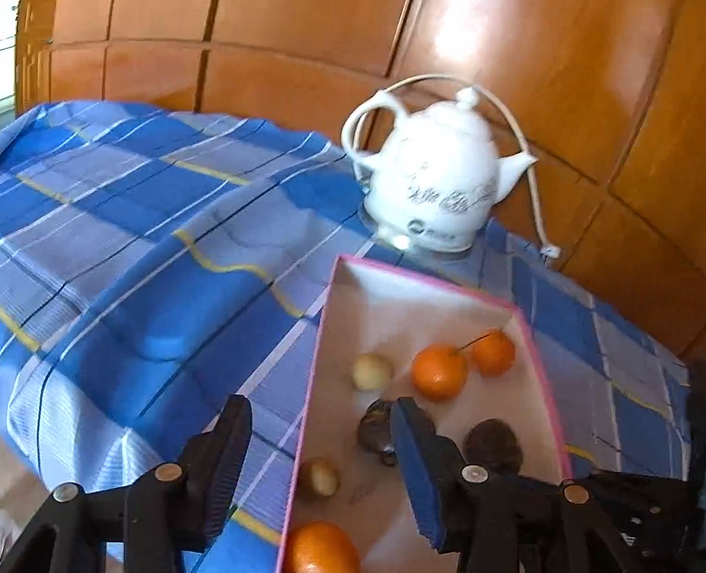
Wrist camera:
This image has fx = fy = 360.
Seen from the camera, point (447,241) lies at a depth of 15.8 inches.
Looking at point (148,206) and point (256,64), what sits nearer the lens is point (148,206).
Between point (487,79) and point (87,344), the one more in the foreground is point (87,344).
Given point (254,162) and point (354,470), the farther one from the lens is point (254,162).
The estimated distance from point (354,470) to point (87,344) is 7.3 inches.
The vector from point (148,206) to point (447,241) has a length of 13.4 inches.
